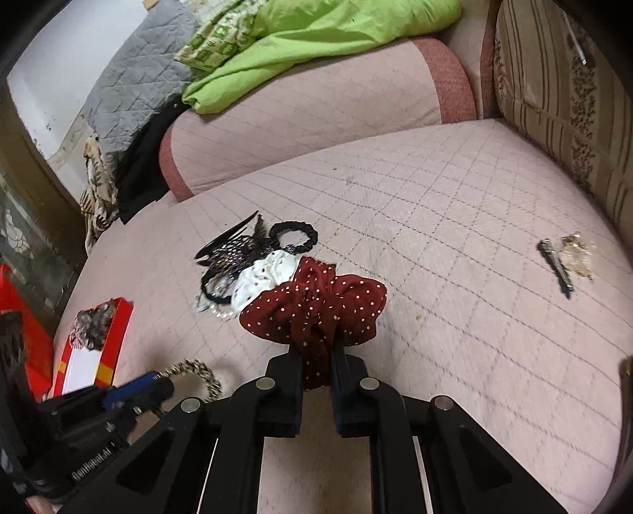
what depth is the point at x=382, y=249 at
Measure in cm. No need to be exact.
roughly 23 cm
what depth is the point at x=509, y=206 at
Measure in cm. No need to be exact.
roughly 20 cm
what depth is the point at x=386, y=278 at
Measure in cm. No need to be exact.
roughly 21 cm
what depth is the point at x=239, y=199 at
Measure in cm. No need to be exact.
roughly 41 cm
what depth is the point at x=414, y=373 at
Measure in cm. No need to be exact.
roughly 15 cm
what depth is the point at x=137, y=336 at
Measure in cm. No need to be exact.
roughly 29 cm
